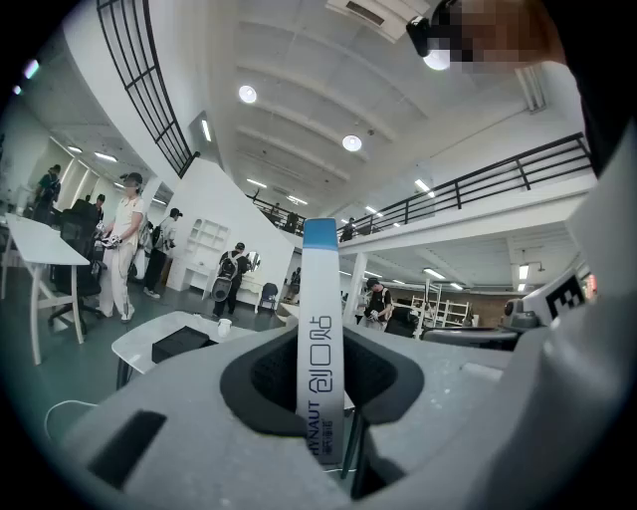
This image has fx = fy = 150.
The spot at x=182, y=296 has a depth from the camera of 2.6 m.
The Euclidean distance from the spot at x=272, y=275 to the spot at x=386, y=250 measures 3.3 m.
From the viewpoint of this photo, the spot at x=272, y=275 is 4.3 m away.
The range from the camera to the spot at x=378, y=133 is 4.3 m.
